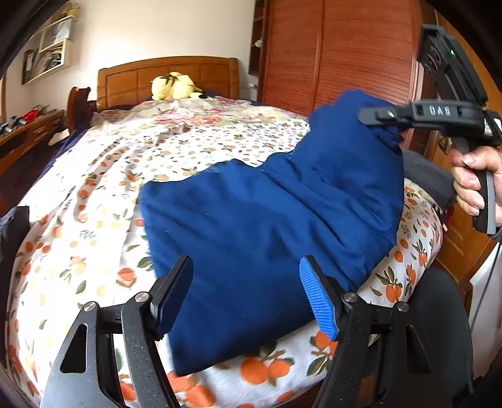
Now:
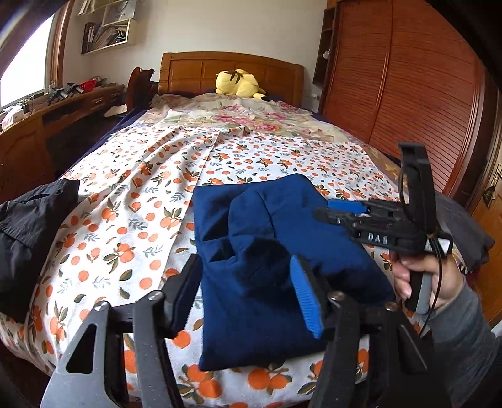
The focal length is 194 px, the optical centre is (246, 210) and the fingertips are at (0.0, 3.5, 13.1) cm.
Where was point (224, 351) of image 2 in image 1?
[198, 347]
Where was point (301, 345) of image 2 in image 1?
[286, 317]
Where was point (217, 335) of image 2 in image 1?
[185, 333]
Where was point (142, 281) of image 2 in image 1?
[99, 289]
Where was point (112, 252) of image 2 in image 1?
[66, 268]
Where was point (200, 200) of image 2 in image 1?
[147, 196]
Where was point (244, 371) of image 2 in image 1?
[233, 366]
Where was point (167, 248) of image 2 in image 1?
[118, 249]
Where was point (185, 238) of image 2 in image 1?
[135, 235]
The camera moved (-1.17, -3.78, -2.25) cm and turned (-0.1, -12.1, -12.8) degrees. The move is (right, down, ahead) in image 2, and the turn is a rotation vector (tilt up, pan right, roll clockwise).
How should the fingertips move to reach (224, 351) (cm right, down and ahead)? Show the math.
Match in image 1: (198, 347)
Lens distortion: too large to triangulate
Depth ≈ 13.8 cm
Right of the camera ≈ -1.9 cm
Down from the camera ≈ 12.4 cm
Offset = (right, down, depth) - fingertips = (-1.9, 12.4, 13.8) - (0.0, 3.5, 13.1) = (-1.9, 8.9, 0.7) cm
Between the fingers? no
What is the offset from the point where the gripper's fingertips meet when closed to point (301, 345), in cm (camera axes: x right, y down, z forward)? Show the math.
Match in image 1: (286, 317)
Lens distortion: too large to triangulate
Depth ≈ 15.0 cm
Right of the camera ≈ 5.4 cm
Down from the camera ≈ 13.1 cm
Offset = (right, down, depth) - fingertips = (5.4, 13.1, 15.0) - (0.0, 3.5, 13.1) = (5.4, 9.6, 1.9) cm
Between the fingers? no
